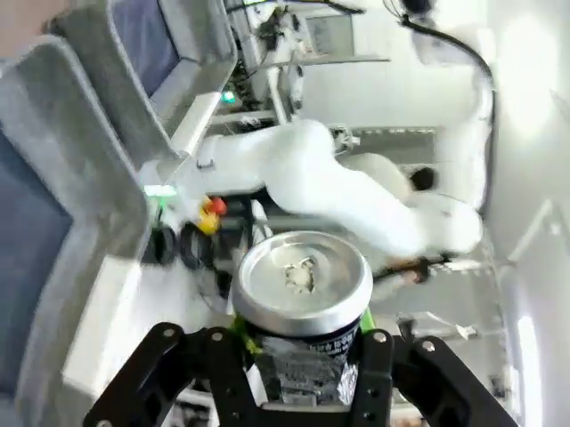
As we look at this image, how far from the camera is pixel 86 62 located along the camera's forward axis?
0.651ft

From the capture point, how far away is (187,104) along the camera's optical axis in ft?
1.34

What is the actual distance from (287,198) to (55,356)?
41.5cm

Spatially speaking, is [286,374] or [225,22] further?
[225,22]

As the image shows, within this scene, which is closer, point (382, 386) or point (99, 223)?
point (382, 386)

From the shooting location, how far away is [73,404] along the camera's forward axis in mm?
182

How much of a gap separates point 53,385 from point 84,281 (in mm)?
98

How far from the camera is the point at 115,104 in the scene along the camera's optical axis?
0.761ft

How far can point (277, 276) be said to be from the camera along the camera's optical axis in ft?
0.39

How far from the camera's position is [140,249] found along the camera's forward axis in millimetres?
273

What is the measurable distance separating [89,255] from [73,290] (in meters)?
0.04

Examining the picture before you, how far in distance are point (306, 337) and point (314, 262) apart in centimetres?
3.0

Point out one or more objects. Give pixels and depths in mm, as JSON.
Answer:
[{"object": "can", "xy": [303, 286], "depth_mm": 113}]

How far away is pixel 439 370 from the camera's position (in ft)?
0.28

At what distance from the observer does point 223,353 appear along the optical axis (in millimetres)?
100

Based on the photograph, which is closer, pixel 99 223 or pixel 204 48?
pixel 99 223

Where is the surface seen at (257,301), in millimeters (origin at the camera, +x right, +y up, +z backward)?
(-7, -28, -108)

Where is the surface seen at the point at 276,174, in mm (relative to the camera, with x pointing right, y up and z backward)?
(-3, 76, -536)
